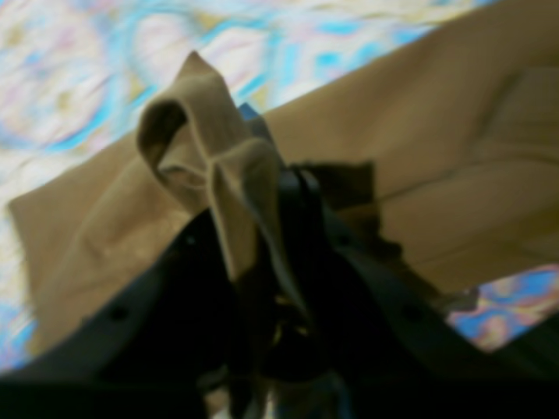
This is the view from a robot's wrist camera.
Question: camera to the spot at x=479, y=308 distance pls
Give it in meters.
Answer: 0.180 m

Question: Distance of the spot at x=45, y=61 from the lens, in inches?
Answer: 6.8 in

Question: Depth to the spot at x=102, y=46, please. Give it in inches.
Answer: 6.7 in

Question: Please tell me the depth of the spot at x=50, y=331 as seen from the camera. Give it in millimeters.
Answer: 179 mm

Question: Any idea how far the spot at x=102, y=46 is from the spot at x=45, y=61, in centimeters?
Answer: 3.4 cm

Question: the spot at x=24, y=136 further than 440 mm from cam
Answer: no

